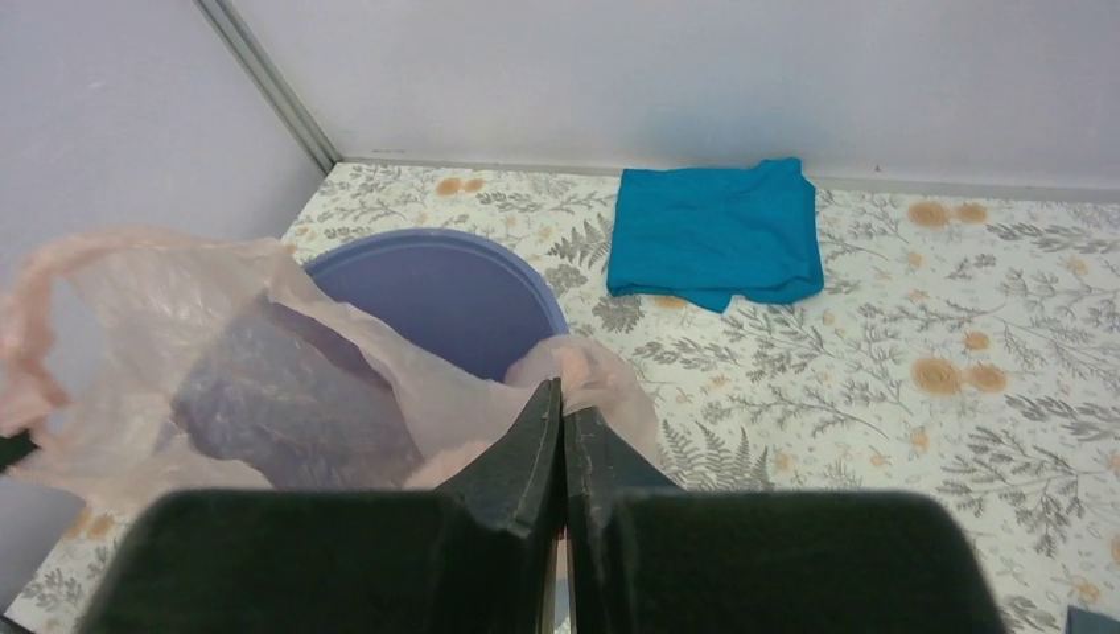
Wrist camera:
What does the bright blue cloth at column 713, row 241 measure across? 22.6 cm wide.
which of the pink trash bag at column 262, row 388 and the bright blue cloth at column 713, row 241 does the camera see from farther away The bright blue cloth is farther.
